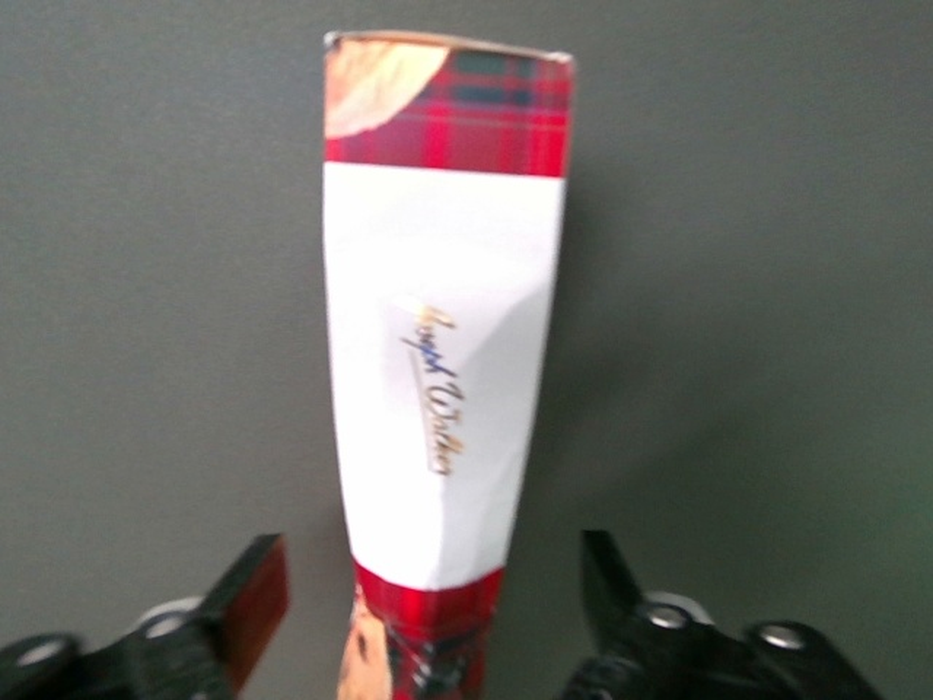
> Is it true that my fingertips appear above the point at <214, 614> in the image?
yes
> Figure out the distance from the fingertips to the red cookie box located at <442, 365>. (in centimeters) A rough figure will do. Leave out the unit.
8
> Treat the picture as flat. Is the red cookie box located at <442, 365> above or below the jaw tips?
above
